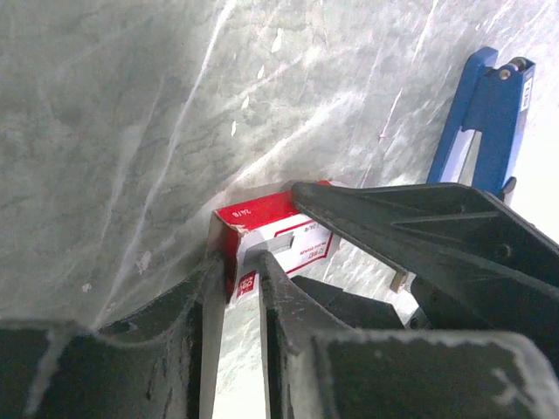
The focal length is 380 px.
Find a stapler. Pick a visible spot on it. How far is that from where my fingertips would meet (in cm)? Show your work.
Where the fingertips would meet: pixel (241, 256), depth ≈ 14.9 cm
Stapler: pixel (490, 113), depth ≈ 24.6 cm
Forward = object depth − fingertip depth = 24.6 − 14.9 = 9.7 cm
Right of the fingertips ≈ 16.0 cm
Down from the fingertips ≈ -8.2 cm
Distance = √(forward² + right² + down²) = √(9.7² + 16.0² + (-8.2)²) = 20.4 cm
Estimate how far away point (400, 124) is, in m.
0.213
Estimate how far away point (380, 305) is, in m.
0.184
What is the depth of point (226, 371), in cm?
21.0
